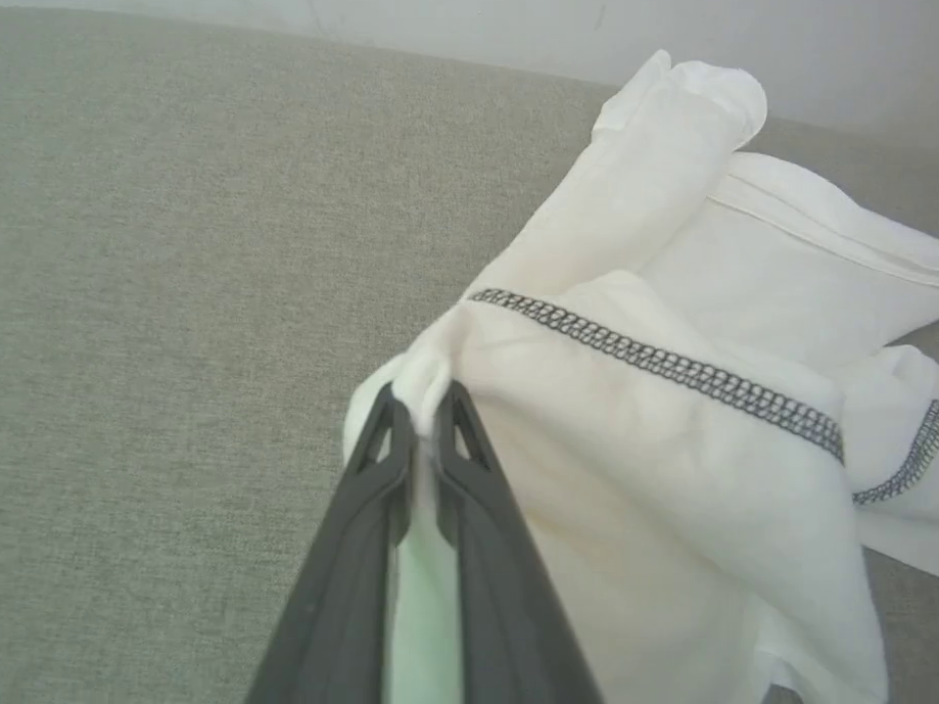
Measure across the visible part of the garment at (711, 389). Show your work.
Physical span: about 19.6 cm
Endpoints: (524, 227), (912, 562)
Apparent span = sqrt((912 - 524)^2 + (562 - 227)^2) = 513 px
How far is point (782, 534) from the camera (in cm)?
10.4
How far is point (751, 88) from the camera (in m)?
0.29
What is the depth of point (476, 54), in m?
0.49
